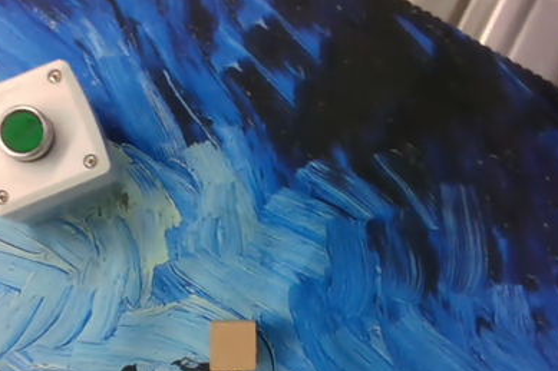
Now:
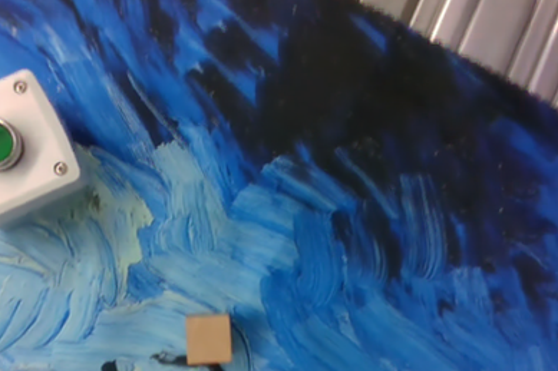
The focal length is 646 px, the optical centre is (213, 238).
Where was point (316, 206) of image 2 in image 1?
[351, 214]
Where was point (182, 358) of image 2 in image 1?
[205, 366]
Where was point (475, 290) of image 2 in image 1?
[516, 308]
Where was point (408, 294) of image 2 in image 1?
[444, 309]
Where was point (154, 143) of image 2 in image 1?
[186, 143]
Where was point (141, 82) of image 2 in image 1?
[177, 80]
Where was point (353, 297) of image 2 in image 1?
[386, 310]
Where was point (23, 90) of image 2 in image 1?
[58, 80]
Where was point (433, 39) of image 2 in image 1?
[484, 42]
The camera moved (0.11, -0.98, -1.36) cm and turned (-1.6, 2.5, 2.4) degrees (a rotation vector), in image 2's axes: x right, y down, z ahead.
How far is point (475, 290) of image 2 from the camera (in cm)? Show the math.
Match in image 1: (516, 308)
Lens distortion: small
Without the rotation = (516, 308) rotated by (1.6, -2.5, -2.4) degrees = (484, 277)
Shift in y = 277 - 290 = -13 px
Pixels from centre = 277 - 238 = 39 px
Depth = (focal length · move down - pixels from centre · move ahead) / shift = (646 · (-0.98) - 39 · (-1.36)) / (-13) = (-633.08 - (-53.04)) / (-13) = -580.04 / (-13) = 44.6 cm
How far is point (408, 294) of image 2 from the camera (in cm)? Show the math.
Match in image 1: (444, 309)
Lens distortion: small
Without the rotation = (444, 309) rotated by (1.6, -2.5, -2.4) degrees = (414, 281)
Shift in y = 281 - 294 = -13 px
Pixels from centre = 281 - 238 = 43 px
Depth = (focal length · move down - pixels from centre · move ahead) / shift = (646 · (-0.98) - 43 · (-1.36)) / (-13) = (-633.08 - (-58.48)) / (-13) = -574.6 / (-13) = 44.2 cm
